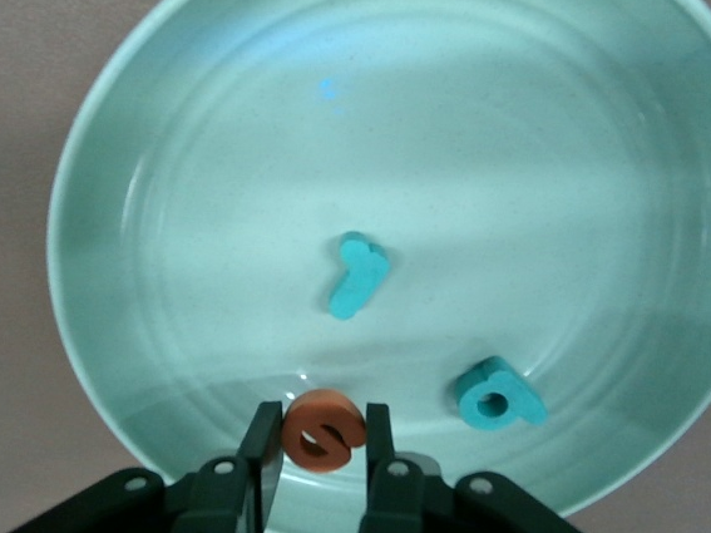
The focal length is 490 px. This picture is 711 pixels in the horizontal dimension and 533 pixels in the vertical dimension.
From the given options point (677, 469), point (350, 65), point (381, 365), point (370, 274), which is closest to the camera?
point (350, 65)

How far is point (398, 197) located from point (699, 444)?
6.49 inches

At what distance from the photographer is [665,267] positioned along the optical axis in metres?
0.148

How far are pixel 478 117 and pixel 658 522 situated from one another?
0.201 m

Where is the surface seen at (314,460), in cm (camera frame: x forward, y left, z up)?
(15.0, 1.3, -6.0)

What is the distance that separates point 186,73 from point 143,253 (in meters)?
0.054

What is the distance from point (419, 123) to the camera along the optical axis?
13.5 cm

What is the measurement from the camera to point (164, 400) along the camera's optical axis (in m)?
0.162

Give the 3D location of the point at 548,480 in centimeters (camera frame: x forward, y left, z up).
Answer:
(17.8, -7.1, -7.9)

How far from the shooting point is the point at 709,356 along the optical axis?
5.85 inches

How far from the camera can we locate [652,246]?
0.480 ft

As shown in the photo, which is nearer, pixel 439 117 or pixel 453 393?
pixel 439 117

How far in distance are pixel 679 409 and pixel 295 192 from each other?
0.141m

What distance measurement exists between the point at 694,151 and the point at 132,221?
15.5 centimetres

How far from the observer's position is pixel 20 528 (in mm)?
98

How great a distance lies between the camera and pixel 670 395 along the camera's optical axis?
0.517 feet

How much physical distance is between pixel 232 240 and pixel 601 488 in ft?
0.493

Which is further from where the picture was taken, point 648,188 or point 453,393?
point 453,393

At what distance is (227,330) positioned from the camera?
6.31 inches

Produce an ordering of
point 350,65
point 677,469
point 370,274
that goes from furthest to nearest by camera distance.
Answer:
point 677,469 > point 370,274 > point 350,65

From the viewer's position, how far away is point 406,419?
0.180 metres

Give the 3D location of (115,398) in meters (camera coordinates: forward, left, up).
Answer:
(0.151, 0.074, -0.041)

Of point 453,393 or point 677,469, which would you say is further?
point 677,469
